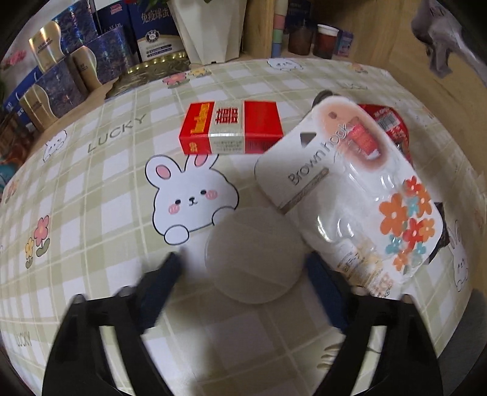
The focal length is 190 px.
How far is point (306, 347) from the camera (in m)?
0.091
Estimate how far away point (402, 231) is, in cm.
10.8
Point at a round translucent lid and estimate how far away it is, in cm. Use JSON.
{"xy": [254, 256], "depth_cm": 12.0}
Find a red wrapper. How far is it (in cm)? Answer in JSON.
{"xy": [387, 121], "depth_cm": 13.6}
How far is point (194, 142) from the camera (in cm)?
15.1
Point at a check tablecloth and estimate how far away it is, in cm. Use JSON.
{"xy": [106, 195], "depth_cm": 14.7}
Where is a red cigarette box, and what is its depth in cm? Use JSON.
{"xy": [231, 128], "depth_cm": 14.9}
